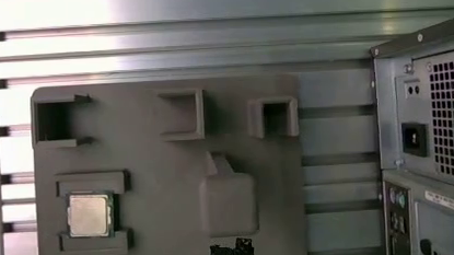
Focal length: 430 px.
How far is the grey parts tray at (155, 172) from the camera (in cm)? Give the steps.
Physical span ~ 21.8 cm
Edge pixels: (37, 209), (302, 193)
Span in pixels = sqrt((302 - 37)**2 + (209 - 193)**2) = 265 px
Depth = focal length * physical span / span in pixels = 430 * 21.8 / 265 = 35.4 cm
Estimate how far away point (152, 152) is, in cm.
35.5
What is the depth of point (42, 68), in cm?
36.3
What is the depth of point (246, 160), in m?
0.36
